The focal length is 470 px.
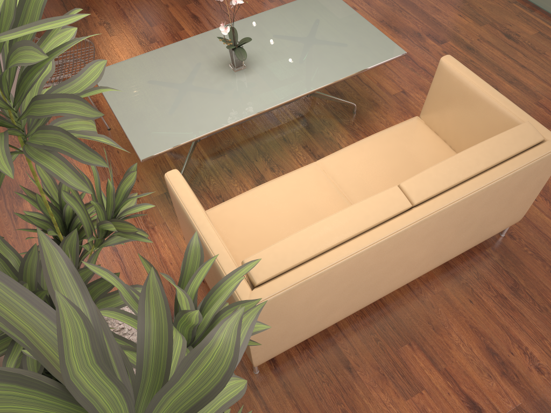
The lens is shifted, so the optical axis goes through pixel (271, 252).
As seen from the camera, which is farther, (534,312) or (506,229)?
(506,229)

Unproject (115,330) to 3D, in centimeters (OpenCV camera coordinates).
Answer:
(-79, 39, 240)

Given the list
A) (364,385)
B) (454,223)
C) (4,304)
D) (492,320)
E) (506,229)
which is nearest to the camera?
(4,304)

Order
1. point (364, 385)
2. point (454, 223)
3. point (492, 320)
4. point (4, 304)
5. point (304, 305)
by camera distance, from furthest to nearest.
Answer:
point (492, 320)
point (364, 385)
point (454, 223)
point (304, 305)
point (4, 304)

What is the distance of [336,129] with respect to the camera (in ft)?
11.6

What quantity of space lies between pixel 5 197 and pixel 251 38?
6.67ft

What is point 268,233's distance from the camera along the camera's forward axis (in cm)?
253

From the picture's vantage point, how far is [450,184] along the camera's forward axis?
2.16 meters

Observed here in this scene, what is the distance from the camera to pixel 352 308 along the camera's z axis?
8.05ft

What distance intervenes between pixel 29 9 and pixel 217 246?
108cm

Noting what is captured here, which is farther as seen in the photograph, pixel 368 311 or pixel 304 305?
pixel 368 311

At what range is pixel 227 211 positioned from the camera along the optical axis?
2.63 m

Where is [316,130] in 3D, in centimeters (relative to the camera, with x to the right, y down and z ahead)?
(33, -91, 355)

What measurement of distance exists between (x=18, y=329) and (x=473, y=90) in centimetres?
265

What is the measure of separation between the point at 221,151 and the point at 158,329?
110 inches

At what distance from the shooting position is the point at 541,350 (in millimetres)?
2558

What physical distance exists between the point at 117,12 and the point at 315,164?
119 inches

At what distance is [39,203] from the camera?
1.75 m

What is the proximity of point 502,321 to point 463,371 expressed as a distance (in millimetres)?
399

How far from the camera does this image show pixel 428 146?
284 centimetres

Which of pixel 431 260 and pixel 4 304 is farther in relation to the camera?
pixel 431 260

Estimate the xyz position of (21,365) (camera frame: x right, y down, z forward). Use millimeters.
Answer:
(-769, 347, 1460)

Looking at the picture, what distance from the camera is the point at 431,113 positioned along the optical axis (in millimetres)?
2904
